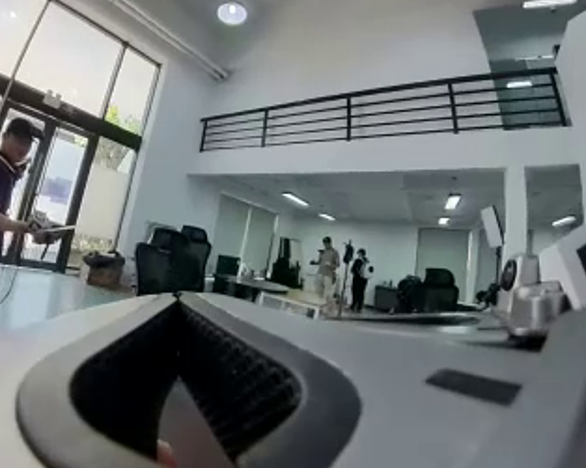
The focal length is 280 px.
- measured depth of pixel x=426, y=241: 8.06 metres.
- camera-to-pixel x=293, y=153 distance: 4.51 metres.
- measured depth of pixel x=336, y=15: 4.45 metres.
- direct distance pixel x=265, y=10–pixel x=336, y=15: 1.59 metres.
